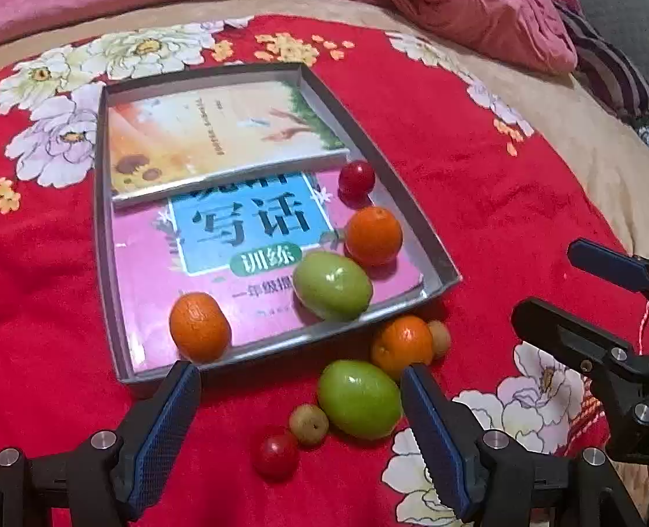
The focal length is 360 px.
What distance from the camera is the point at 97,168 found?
0.228m

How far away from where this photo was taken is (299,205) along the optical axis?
11.02 inches

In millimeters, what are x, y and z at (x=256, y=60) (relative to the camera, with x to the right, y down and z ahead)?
(-80, -249, 384)

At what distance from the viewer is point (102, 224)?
0.211m

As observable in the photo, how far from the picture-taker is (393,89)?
402mm

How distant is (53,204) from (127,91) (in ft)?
0.491

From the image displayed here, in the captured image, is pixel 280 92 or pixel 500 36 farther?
pixel 500 36

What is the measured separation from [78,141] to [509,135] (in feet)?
1.631

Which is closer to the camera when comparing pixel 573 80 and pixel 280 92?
pixel 280 92

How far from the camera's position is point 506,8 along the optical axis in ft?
1.713

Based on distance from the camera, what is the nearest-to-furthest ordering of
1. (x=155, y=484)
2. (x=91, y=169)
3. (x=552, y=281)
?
1. (x=155, y=484)
2. (x=91, y=169)
3. (x=552, y=281)

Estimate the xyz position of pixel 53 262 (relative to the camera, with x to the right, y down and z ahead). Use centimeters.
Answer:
(-19.3, -0.3, 20.4)

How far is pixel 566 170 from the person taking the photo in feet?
1.303

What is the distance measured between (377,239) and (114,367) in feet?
0.590

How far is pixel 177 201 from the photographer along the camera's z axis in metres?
0.256

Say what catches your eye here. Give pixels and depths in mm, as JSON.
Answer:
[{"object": "grey metal tray", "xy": [434, 254], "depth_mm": 258}, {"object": "loose green fruit", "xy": [358, 399], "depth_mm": 188}, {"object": "small red fruit", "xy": [356, 177], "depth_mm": 280}]

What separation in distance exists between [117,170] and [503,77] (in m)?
0.682

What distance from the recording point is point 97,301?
0.666ft
